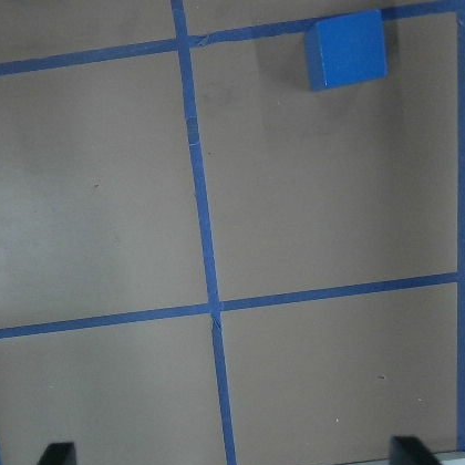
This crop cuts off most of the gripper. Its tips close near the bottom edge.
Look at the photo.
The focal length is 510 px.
**Question:** How far does the blue block sit from the gripper fingertips in inches? Digits only.
**Answer:** 13

